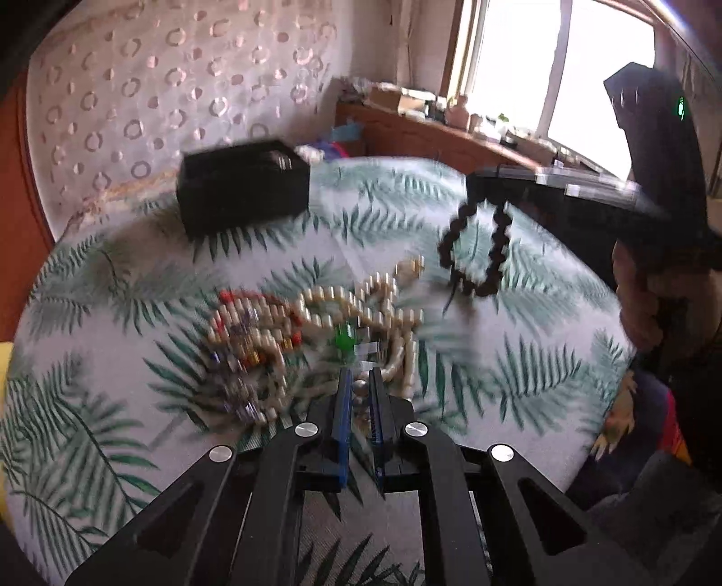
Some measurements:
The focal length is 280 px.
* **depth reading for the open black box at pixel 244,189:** 21.9 cm
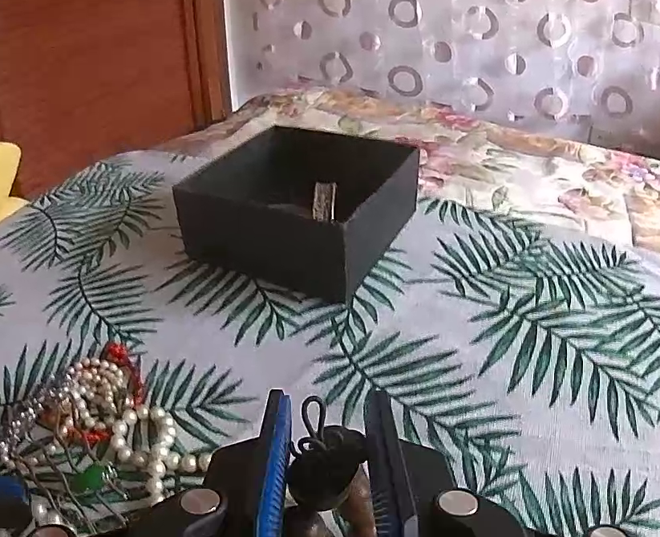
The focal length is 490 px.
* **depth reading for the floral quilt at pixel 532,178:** 111.0 cm
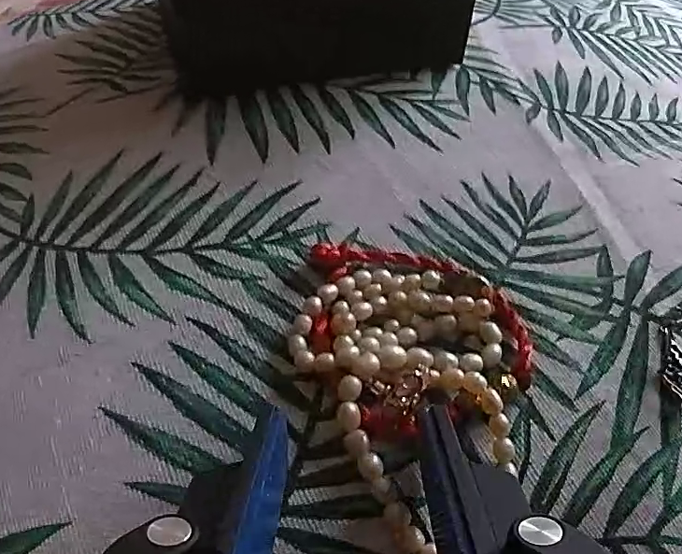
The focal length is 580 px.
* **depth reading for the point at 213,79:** 21.2 cm
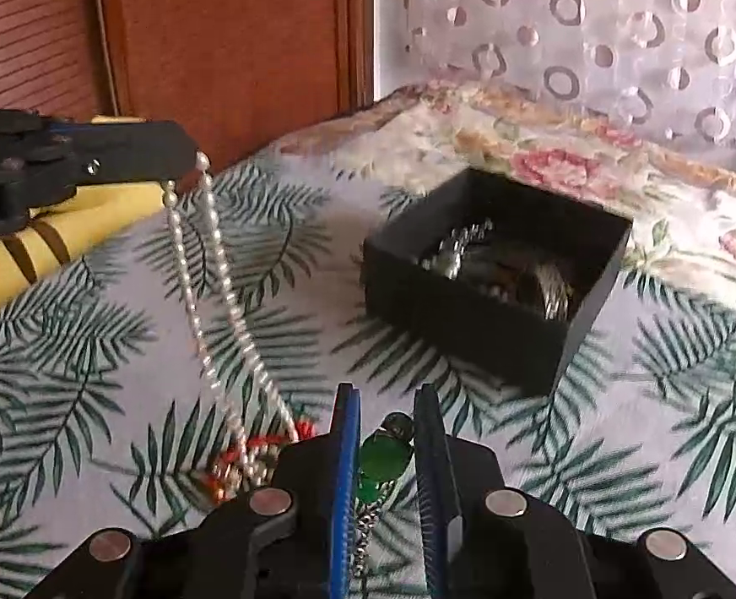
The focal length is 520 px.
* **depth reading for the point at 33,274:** 54.6 cm
